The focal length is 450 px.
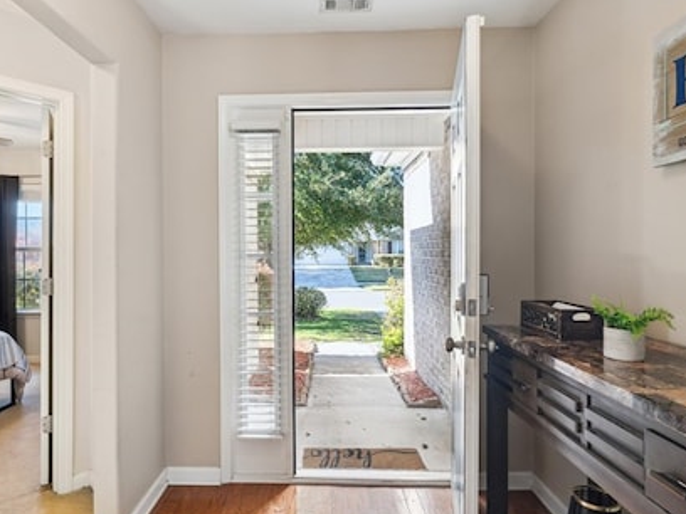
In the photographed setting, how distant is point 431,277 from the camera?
430cm

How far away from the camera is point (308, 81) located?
8.23 feet

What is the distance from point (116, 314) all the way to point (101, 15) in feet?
4.17

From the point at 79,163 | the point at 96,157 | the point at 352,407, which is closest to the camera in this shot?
the point at 96,157

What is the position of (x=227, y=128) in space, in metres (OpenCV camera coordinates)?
(-0.66, -0.73, 2.51)

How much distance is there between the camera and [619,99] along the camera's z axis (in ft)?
6.02

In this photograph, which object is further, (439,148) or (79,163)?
(439,148)

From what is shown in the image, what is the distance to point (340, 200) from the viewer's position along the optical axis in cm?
567

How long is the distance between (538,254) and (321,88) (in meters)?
1.49

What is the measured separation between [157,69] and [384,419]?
297cm

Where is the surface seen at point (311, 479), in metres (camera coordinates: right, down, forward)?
(-0.19, 1.26, 2.59)

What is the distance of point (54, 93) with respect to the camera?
2308 millimetres

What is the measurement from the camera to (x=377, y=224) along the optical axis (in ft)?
18.7

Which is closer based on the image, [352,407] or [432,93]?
[432,93]

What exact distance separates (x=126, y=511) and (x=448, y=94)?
262cm

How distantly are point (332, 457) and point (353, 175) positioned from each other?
12.0 feet

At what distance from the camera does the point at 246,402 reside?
2.56 meters

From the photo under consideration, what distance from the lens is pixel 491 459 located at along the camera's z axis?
1.84m

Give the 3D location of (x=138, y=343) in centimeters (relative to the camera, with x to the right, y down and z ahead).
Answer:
(-102, 43, 218)

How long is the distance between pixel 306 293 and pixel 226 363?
3413mm

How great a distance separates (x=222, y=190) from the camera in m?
2.50

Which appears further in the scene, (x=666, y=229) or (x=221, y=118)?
(x=221, y=118)

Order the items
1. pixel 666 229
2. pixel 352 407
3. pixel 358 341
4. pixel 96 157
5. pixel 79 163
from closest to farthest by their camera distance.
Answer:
pixel 666 229, pixel 96 157, pixel 79 163, pixel 352 407, pixel 358 341
